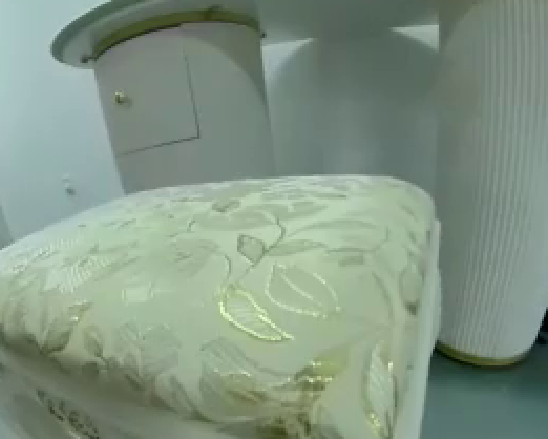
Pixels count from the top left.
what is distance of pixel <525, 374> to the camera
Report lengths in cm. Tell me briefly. Pixel <525, 374> lies at roughly 47.3 cm from the camera.
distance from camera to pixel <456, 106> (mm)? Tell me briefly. From the lens, pixel <456, 106> is about 521 mm away.
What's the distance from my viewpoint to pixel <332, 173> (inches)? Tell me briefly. The estimated depth of pixel <332, 173> from the camera is 41.2 in.
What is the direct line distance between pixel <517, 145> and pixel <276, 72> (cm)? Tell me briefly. Between pixel <517, 145> and pixel <276, 72>, the distance is 78.5 cm.
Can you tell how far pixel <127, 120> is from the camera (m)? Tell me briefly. The z-distance from the camera to pixel <127, 120> is 0.659 m.
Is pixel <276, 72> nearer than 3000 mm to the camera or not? Yes
